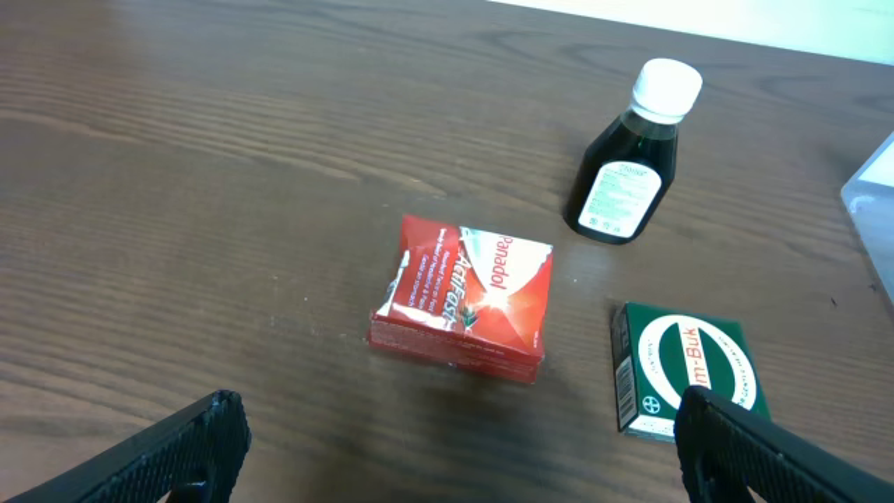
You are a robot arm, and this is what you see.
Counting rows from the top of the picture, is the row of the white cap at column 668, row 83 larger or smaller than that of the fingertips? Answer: Smaller.
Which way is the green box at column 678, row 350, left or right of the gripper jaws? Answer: Right.
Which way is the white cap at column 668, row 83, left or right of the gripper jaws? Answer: Right.
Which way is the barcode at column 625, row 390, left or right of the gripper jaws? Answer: Right.
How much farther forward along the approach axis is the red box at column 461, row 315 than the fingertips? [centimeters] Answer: 11.1 cm.
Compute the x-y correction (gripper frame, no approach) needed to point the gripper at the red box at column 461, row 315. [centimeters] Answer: Right: 0.6 cm and down: 5.0 cm.
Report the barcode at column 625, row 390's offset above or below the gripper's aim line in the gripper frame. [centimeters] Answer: Down: 8.5 cm.
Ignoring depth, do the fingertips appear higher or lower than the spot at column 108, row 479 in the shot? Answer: Higher.
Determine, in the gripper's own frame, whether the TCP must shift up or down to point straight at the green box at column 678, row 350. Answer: Down.
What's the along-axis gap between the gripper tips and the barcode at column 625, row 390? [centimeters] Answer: 9.7 cm.
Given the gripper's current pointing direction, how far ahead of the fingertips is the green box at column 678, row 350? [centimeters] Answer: 10.7 cm.
